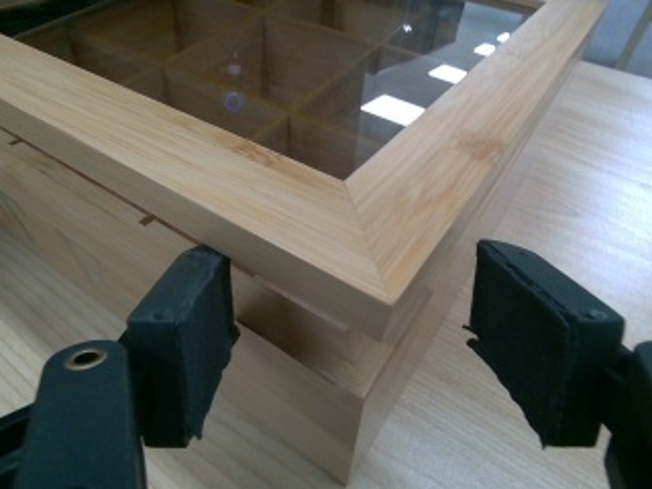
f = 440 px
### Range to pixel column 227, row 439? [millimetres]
161 millimetres

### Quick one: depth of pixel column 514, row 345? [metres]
0.084 metres

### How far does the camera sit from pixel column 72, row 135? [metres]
0.094 metres

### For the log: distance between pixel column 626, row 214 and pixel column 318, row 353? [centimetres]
22.0 centimetres

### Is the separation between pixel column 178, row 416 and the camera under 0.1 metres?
yep

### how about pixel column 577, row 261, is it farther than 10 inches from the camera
nope

